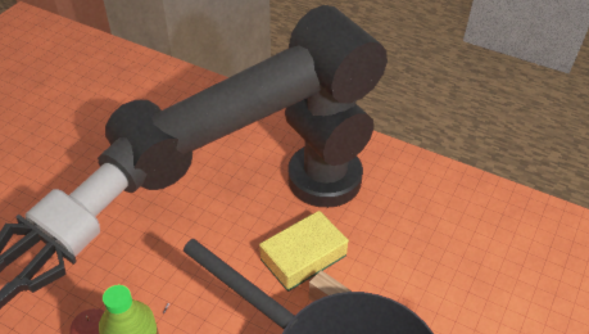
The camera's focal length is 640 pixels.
How much distance separates the camera from the sponge at column 303, row 251? A rough figure will do.
934 mm.

between point column 501, row 189 and point column 469, row 162 which is further from camera
Point column 469, row 162.

Point column 284, row 143: less than 900 mm from camera? (Y/N)
N.

Pick the nearer of point column 350, row 321 and point column 486, row 157.
Point column 350, row 321.

How far from the camera would you say point column 417, row 278 is? A rough figure will do.
952 mm.

In this picture, how far from the camera is point column 356, row 225? A rough figure will do.
1022 mm.

